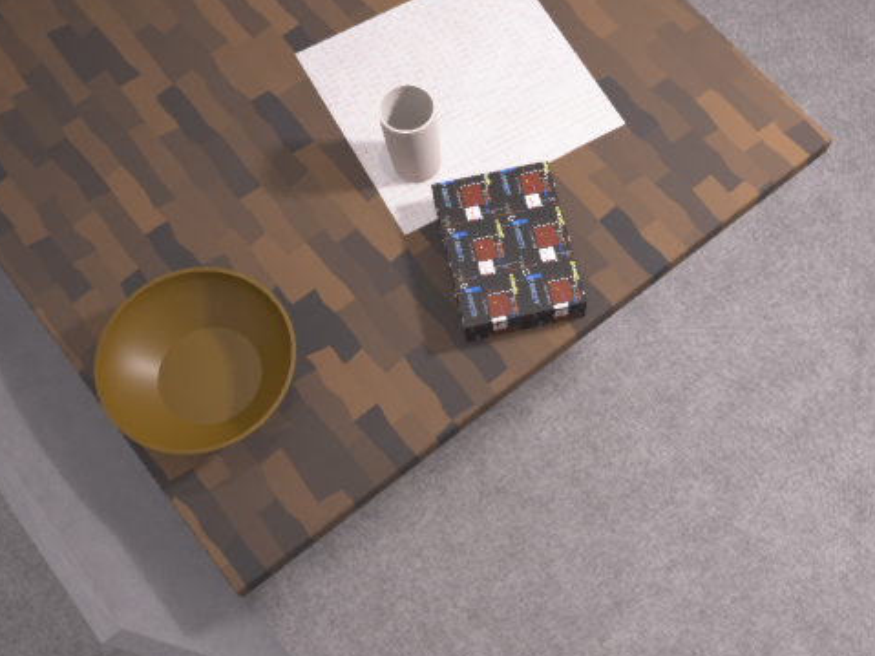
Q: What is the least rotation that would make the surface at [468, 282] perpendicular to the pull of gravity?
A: 0°
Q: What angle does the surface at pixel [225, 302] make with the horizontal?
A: 45°
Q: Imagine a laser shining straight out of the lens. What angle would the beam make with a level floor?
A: 66°
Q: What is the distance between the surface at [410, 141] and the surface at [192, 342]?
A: 32 centimeters
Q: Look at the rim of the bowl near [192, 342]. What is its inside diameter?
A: 20 centimeters
